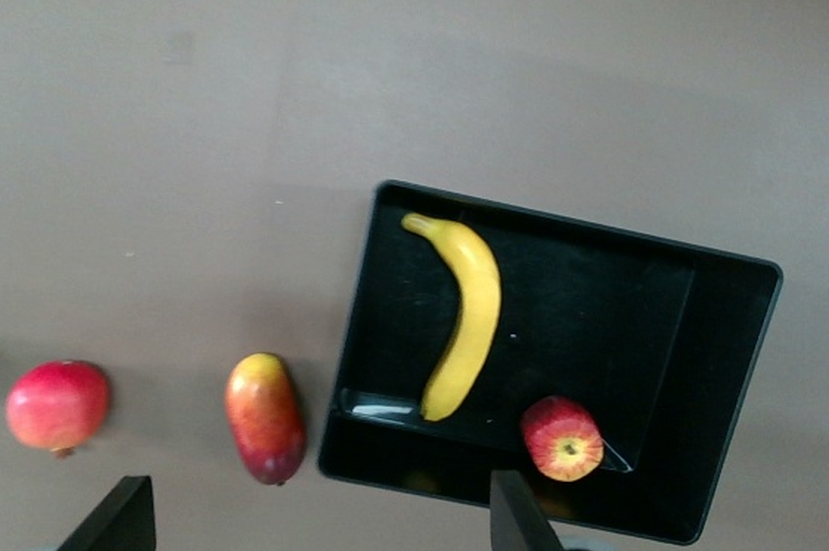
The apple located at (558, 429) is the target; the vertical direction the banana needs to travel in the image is down.
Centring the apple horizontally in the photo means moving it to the left.
